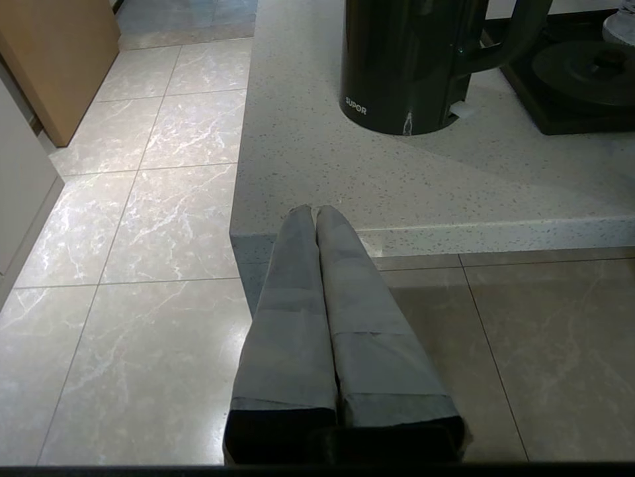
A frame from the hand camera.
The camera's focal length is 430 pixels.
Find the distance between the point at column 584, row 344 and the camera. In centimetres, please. 126.3 centimetres
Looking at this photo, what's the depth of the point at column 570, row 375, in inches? 47.4 inches
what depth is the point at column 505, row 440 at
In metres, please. 1.099 metres
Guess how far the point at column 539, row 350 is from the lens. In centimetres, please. 125.4 centimetres
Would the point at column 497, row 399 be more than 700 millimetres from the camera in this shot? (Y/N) Y
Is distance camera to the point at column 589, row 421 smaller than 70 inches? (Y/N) Y
